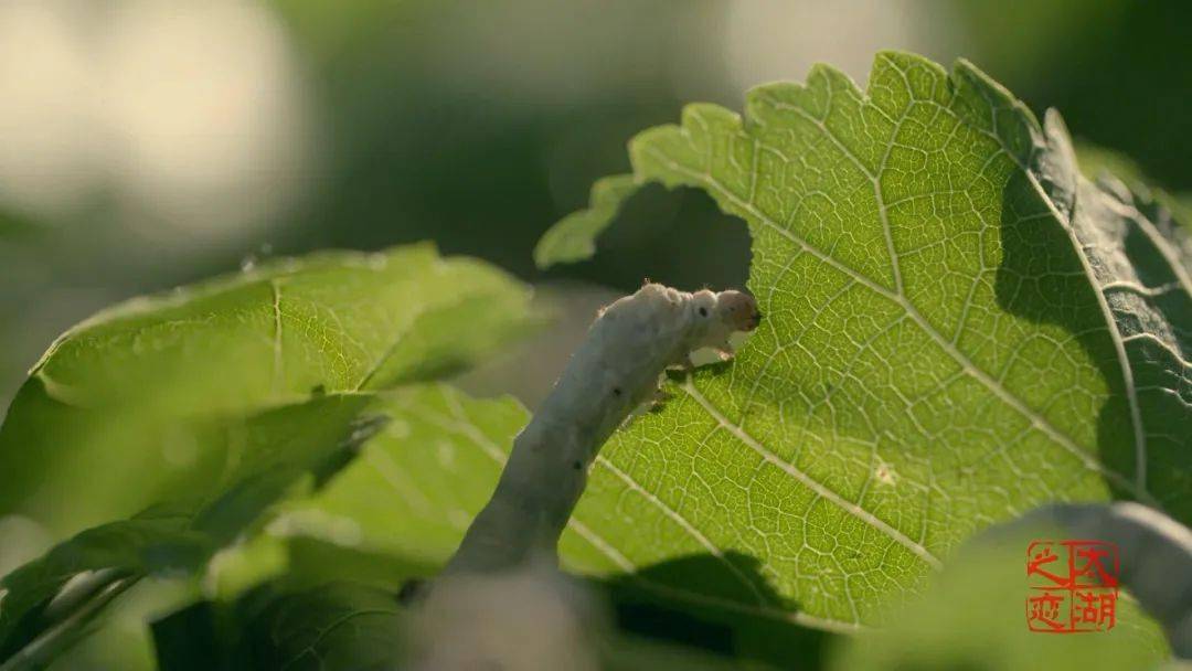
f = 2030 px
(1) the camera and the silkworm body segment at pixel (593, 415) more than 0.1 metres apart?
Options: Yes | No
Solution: Yes
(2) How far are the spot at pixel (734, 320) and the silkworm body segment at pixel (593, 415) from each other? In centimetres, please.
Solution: 1.7 centimetres
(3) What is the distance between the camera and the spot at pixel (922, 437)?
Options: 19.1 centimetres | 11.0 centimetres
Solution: 19.1 centimetres
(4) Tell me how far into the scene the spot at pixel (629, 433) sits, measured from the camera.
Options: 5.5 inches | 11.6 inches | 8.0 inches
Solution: 8.0 inches
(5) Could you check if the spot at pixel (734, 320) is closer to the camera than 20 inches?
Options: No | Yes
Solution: Yes
